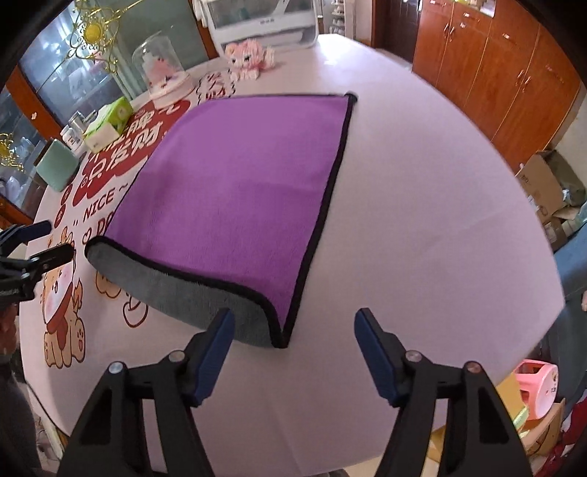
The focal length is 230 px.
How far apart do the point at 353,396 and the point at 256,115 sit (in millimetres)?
351

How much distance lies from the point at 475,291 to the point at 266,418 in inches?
8.78

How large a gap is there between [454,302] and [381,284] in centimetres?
7.6

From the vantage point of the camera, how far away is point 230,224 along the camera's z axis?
8.32 inches

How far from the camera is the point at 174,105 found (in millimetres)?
352

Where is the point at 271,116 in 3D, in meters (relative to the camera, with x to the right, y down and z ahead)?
(-0.031, -0.189, 0.270)

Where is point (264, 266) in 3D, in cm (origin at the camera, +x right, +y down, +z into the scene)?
(-2.5, 1.3, 19.2)

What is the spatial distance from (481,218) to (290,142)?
0.244 metres

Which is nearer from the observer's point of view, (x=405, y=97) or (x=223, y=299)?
(x=223, y=299)

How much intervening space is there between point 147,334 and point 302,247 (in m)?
0.183

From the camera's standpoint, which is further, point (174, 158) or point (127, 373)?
point (174, 158)

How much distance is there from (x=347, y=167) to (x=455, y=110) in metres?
0.282

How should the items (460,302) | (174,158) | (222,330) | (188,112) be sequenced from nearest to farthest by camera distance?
(222,330) < (460,302) < (174,158) < (188,112)

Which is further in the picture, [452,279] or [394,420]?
[452,279]

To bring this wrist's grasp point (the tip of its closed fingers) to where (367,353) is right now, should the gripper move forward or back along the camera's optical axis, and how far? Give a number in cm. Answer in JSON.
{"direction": "back", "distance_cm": 3.7}

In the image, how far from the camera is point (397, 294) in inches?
6.85

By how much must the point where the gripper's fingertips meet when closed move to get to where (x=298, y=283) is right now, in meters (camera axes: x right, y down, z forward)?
(0.003, -0.011, 0.055)

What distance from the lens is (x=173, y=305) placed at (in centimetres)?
17.8

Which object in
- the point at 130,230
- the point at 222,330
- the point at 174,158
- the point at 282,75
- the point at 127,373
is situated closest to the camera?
the point at 127,373

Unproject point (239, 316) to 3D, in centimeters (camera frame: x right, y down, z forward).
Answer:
(-4.2, 4.9, 16.3)

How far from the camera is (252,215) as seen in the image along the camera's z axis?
213 mm

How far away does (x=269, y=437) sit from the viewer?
0.141m

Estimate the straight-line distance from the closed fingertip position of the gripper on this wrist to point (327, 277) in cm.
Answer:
6.5

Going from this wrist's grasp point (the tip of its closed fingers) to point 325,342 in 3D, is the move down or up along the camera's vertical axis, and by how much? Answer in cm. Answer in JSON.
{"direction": "down", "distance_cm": 3.6}

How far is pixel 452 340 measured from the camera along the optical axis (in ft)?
0.496

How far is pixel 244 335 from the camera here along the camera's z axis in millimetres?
160

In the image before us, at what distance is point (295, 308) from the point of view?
0.582 ft
